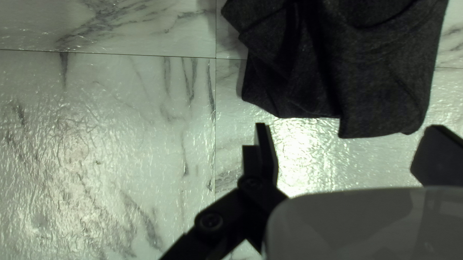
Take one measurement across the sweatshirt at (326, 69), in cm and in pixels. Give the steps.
Actual size ≈ 16.7 cm
Endpoints: (246, 69), (434, 69)
Apparent size = 434 - 246 = 188 px
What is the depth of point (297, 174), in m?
0.286
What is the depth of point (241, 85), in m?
0.254
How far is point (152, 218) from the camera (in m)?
0.262
